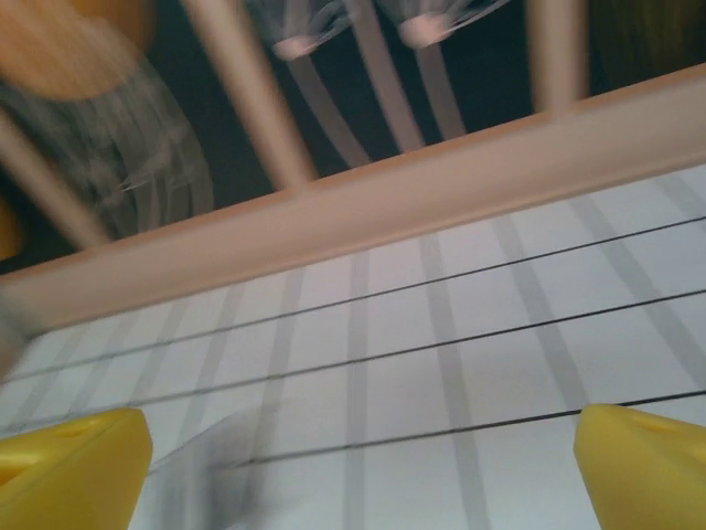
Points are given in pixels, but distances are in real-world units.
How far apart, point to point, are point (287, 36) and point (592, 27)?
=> 34.2 cm.
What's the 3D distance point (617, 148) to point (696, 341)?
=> 29.1 cm.
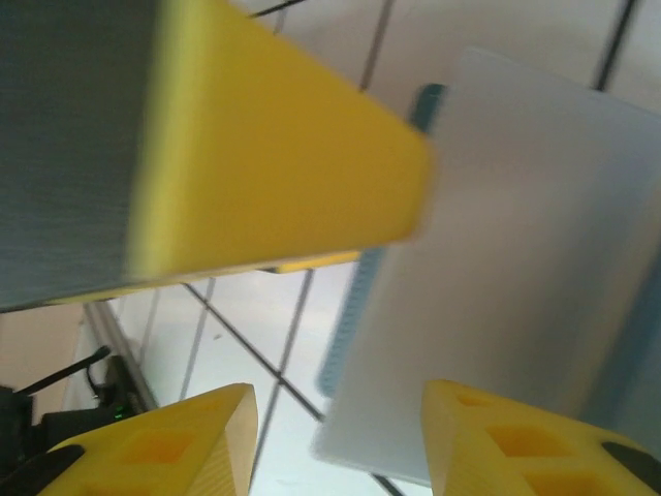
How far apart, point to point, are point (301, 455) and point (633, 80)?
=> 18.1 cm.
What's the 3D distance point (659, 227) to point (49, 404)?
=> 73.6 cm.
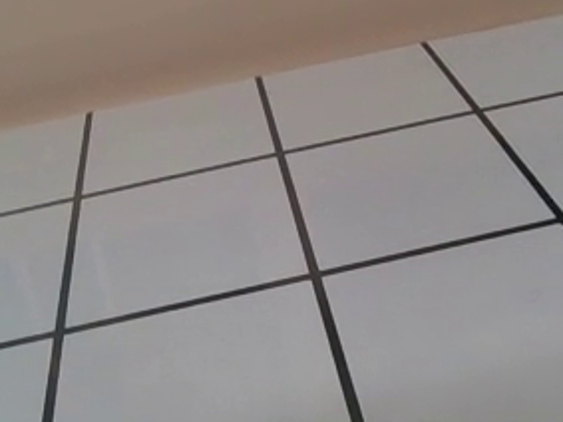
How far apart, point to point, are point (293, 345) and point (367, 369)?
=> 3.0 cm.
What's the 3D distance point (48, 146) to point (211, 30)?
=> 12.0 cm.
